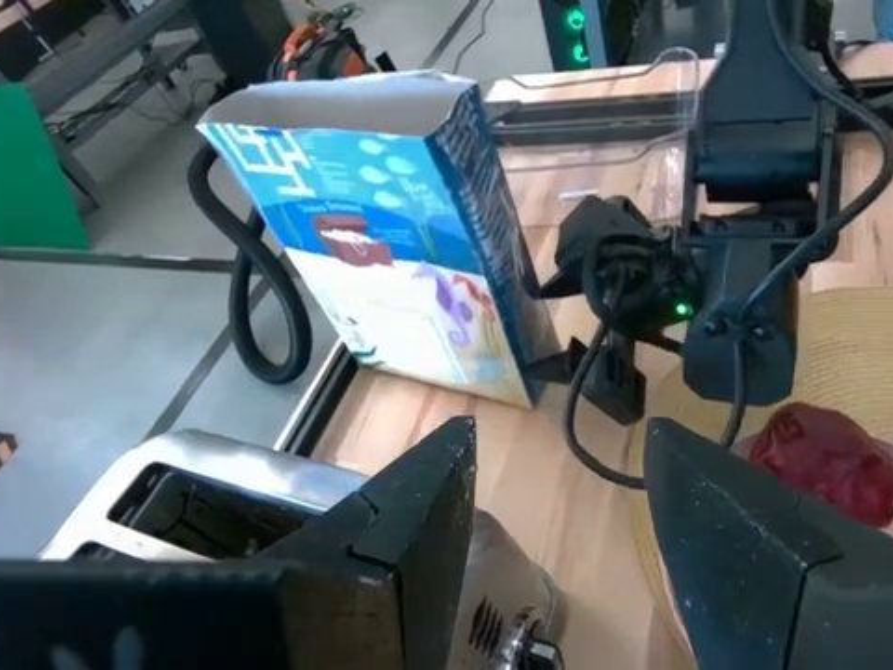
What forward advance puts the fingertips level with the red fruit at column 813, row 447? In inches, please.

8.7

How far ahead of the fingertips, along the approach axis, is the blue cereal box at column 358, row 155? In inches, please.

11.3

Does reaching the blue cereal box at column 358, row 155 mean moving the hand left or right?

left

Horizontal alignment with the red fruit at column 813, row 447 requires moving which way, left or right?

right

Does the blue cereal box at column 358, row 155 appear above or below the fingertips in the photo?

above

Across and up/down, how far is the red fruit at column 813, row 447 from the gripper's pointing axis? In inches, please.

6.7 to the right, then 5.1 down

